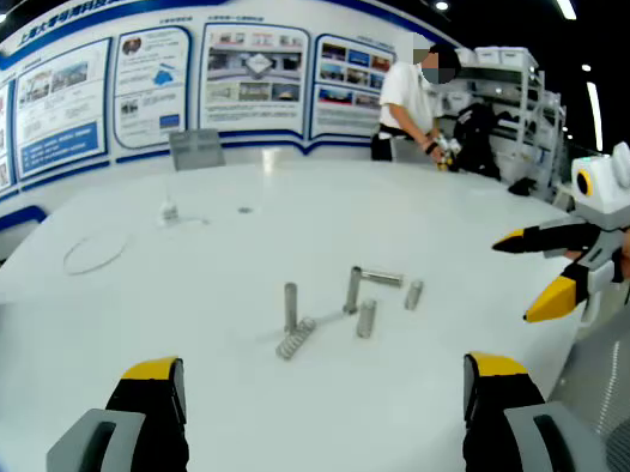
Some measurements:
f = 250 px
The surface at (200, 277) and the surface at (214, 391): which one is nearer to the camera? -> the surface at (214, 391)
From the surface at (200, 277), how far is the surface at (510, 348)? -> 41.4 cm
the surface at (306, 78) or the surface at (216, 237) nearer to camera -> the surface at (216, 237)
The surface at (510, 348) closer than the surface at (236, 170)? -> yep
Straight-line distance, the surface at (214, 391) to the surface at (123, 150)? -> 228.6 cm
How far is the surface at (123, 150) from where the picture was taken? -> 162.2 cm
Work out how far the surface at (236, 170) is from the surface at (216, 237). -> 59.6 cm
